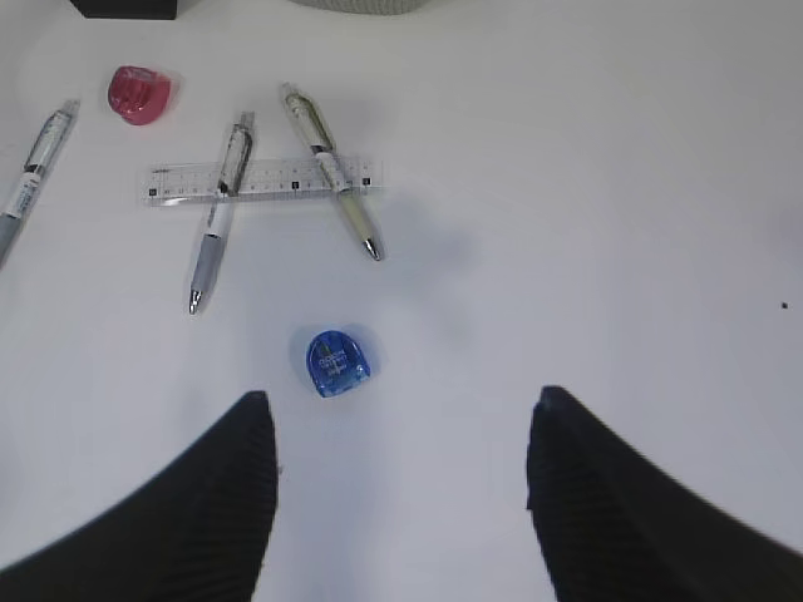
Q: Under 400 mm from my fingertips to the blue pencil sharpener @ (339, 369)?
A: yes
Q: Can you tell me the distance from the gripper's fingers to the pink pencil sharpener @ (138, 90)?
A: 402 mm
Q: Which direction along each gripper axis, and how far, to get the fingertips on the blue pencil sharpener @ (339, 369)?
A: left: 34 mm, then down: 146 mm, then forward: 239 mm
